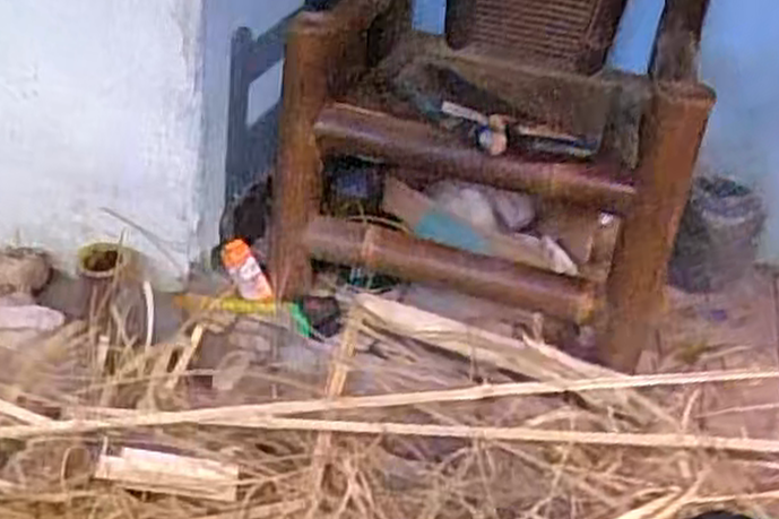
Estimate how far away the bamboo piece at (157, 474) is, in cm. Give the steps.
Endpoints: (97, 462), (238, 483)
Physical size ≈ 16.9 cm
Size in pixels = sqrt((238 - 97)^2 + (483 - 462)^2) = 143 px
Focal length ≈ 900 px
Depth = focal length * physical size / size in pixels = 900 * 16.9 / 143 = 106.4 cm
